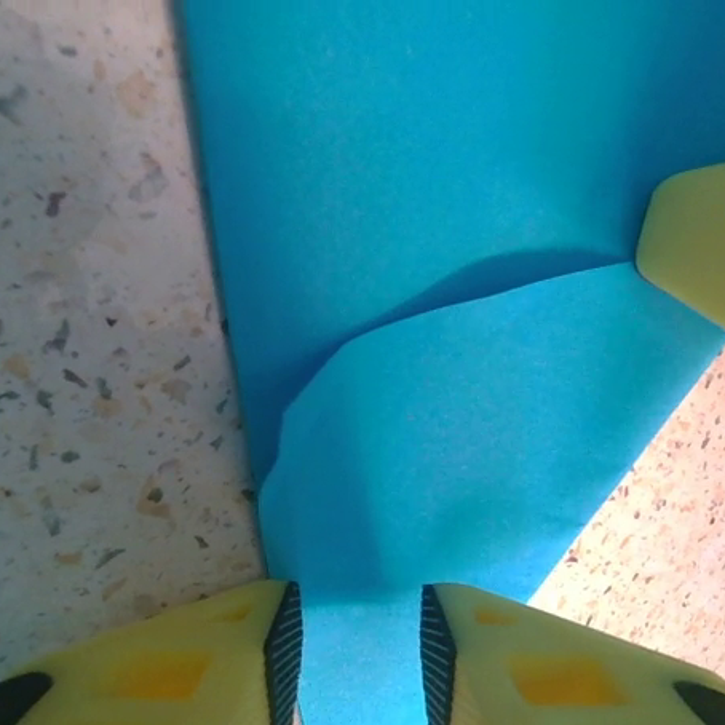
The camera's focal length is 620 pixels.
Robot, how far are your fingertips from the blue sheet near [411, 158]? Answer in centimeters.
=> Roughly 6.5 centimeters.
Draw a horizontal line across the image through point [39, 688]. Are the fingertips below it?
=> No.
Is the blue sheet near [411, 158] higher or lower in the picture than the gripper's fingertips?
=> Higher.
